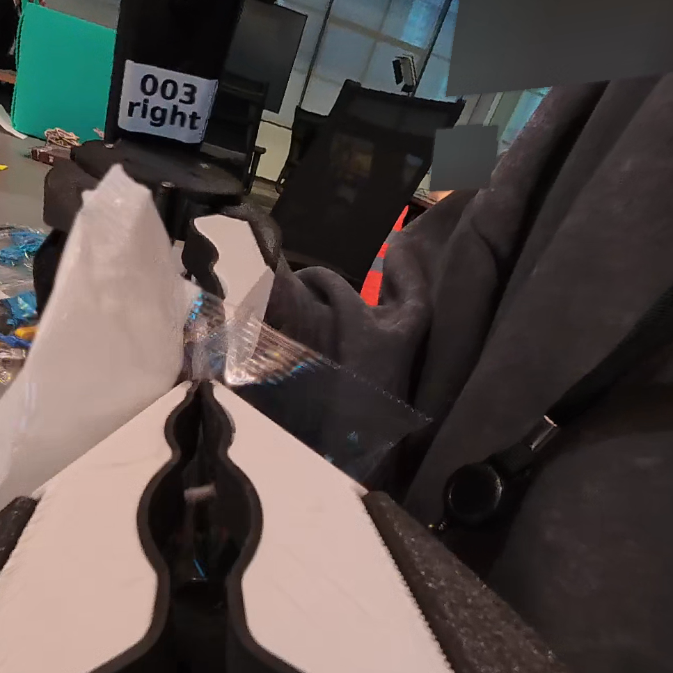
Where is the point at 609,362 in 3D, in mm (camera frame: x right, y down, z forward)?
(111, 16, 277)

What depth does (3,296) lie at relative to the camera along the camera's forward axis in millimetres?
407

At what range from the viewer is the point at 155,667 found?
61 mm

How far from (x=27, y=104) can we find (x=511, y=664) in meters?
1.58

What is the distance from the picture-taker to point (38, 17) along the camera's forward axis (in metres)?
1.28

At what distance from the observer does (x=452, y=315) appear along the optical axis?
0.38 meters

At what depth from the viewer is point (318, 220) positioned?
1.51 metres

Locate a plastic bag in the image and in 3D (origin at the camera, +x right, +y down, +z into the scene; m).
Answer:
[92,350], at (-0.058, 0.003, 0.123)

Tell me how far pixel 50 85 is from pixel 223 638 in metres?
1.47

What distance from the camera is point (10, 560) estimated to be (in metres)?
0.07

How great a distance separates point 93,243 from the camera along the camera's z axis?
0.421 ft

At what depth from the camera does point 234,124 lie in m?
3.53

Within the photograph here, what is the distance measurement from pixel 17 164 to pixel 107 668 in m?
1.16

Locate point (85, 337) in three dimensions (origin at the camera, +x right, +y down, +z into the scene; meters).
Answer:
(-0.059, 0.000, 0.122)
